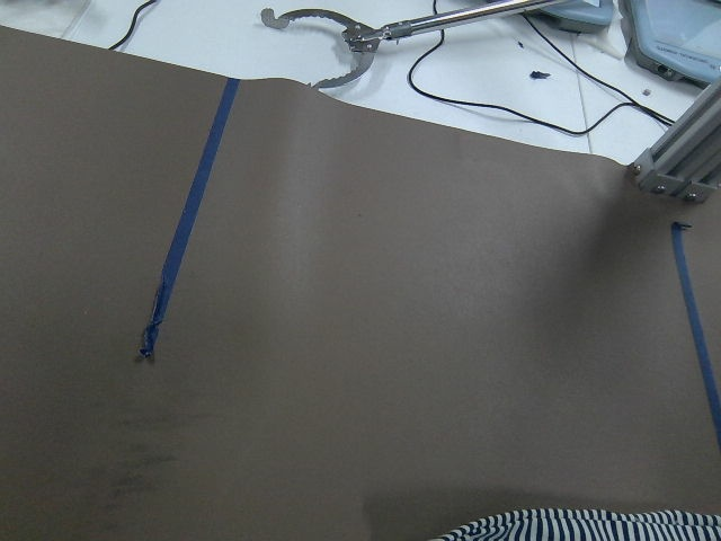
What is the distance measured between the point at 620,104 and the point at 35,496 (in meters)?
0.756

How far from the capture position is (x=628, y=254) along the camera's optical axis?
43.5cm

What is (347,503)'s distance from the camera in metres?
0.299

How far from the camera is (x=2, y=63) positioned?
403mm

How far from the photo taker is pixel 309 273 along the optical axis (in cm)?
36.7

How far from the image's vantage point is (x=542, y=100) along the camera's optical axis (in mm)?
675

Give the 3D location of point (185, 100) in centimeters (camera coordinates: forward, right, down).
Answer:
(42.0, -14.1, -13.9)

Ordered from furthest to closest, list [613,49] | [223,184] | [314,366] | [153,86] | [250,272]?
[613,49]
[153,86]
[223,184]
[250,272]
[314,366]

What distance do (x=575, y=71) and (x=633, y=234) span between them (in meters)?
0.371

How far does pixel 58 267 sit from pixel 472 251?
0.947 feet

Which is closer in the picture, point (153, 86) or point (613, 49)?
point (153, 86)

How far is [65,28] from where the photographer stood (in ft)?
1.883

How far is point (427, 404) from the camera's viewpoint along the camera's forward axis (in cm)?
33.6

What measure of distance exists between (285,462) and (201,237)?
0.163 m

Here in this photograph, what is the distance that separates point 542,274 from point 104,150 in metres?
0.342

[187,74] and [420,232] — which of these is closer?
[420,232]

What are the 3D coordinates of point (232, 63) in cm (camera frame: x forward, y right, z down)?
(59.7, -14.6, -23.9)

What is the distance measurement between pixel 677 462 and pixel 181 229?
0.374 metres

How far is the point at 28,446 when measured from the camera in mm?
282

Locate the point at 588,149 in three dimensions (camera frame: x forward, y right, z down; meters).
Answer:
(0.649, 0.282, -0.154)

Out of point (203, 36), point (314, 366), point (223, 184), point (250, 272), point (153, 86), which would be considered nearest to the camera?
point (314, 366)

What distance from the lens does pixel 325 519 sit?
293 mm
